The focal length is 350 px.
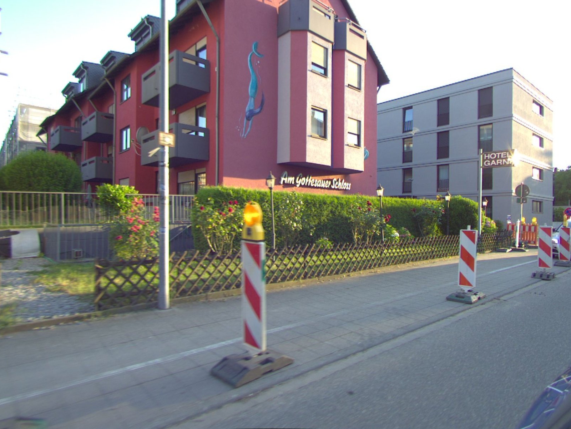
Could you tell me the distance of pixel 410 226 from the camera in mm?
16587

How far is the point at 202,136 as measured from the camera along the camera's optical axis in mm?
14441

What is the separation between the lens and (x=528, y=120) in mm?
30203

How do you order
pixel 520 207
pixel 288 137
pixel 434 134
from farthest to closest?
pixel 434 134, pixel 520 207, pixel 288 137

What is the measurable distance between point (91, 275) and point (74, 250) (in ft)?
14.3

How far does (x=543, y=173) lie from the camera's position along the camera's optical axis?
33983 mm

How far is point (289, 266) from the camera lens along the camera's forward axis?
853 cm

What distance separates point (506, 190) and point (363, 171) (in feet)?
50.3

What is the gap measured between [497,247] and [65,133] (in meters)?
28.2

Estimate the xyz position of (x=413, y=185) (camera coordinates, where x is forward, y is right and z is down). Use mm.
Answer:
(35464, 12612, -2746)

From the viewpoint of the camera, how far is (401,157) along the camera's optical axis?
3533 cm

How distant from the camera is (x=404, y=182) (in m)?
35.2

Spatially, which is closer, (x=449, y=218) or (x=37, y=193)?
(x=37, y=193)

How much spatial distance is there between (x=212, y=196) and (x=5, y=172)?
7.02 meters

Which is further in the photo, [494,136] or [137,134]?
[494,136]

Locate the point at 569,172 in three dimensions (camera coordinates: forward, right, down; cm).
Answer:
(5175, 4044, -583)

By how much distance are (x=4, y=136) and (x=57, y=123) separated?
3461 cm

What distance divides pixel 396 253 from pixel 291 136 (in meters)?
7.34

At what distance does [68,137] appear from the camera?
25.7 meters

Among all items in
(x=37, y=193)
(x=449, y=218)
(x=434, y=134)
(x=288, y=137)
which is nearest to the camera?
(x=37, y=193)

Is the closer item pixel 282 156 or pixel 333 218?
pixel 333 218

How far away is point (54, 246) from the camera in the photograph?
28.8 feet

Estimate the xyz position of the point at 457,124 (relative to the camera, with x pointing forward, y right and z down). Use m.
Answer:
(31.36, 15.04, -7.57)
